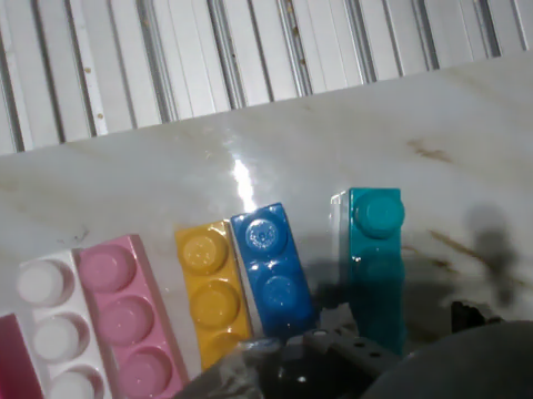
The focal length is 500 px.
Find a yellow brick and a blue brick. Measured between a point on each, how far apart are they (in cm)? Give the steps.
Yellow brick: pixel (204, 247), depth ~ 28.7 cm
Blue brick: pixel (261, 228), depth ~ 27.9 cm
Difference in the image plane ~ 3.5 cm
Depth difference = 28.7 - 27.9 = 0.8 cm
Distance = sqrt(difference in the image plane**2 + depth difference**2) = sqrt(3.5**2 + 0.8**2) = 3.6 cm
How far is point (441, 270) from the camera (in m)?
0.336
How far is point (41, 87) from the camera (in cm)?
32.4
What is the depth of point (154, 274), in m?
0.319
